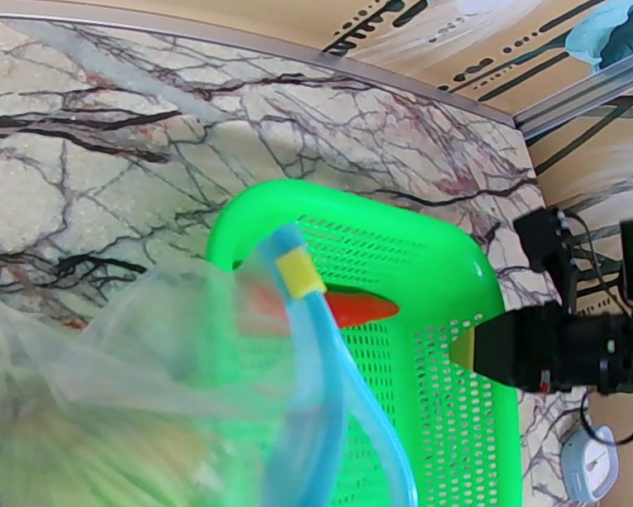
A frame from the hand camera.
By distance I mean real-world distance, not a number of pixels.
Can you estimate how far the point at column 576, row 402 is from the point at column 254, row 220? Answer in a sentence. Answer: Going straight from the point at column 254, row 220 to the point at column 576, row 402 covers 57.5 centimeters.
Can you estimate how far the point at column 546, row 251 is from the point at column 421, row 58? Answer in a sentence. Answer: Going straight from the point at column 421, row 58 to the point at column 546, row 251 covers 32.4 centimeters.
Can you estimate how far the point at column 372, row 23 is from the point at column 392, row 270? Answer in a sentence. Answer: Going straight from the point at column 392, row 270 to the point at column 372, row 23 covers 27.5 centimeters.
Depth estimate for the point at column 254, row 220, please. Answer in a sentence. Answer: The point at column 254, row 220 appears at a camera distance of 32.7 centimeters.
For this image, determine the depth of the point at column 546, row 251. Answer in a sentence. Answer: From the viewpoint of this photo, the point at column 546, row 251 is 41.0 centimeters away.
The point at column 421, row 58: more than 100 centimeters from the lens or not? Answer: No
